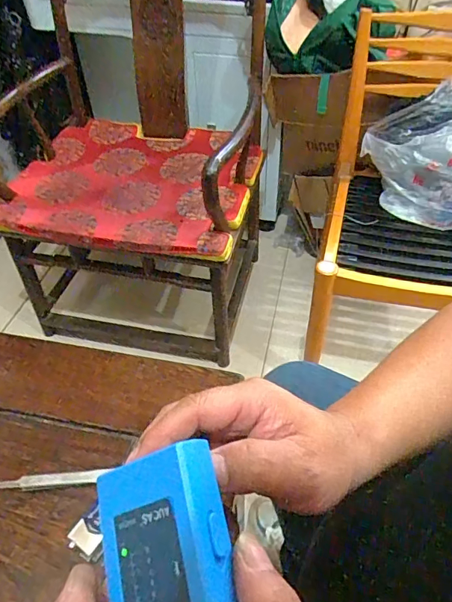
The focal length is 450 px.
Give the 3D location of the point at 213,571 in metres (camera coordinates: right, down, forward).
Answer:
(-0.005, 0.116, 0.202)

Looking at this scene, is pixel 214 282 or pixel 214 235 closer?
pixel 214 235

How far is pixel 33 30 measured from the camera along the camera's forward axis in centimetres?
126.2

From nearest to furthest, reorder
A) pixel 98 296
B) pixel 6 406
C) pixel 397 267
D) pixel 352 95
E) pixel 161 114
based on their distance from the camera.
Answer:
pixel 6 406 < pixel 397 267 < pixel 352 95 < pixel 161 114 < pixel 98 296

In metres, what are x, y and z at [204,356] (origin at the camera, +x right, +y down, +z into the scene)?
(-0.059, 0.153, 1.272)

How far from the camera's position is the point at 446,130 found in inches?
37.45

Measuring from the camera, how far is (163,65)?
1.12 m

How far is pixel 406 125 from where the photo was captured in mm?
992

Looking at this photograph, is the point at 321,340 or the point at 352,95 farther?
the point at 321,340

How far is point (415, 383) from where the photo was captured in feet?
1.08

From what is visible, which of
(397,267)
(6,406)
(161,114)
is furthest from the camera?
(161,114)

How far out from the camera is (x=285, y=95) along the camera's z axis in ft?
3.73

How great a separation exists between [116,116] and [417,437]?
5.053 feet

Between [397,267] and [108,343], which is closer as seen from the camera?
[397,267]

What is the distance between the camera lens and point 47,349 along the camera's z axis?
18.01 inches

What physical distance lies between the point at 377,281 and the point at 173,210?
0.48m

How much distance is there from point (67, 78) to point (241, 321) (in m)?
0.84

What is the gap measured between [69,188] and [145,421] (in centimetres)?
83.0

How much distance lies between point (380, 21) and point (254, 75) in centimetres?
32.3

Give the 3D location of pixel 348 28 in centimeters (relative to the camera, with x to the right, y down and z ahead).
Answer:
(28.0, -62.5, 97.7)

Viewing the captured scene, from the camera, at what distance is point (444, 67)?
3.232ft

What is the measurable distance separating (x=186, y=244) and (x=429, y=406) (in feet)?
2.29

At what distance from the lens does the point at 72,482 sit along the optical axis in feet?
1.22
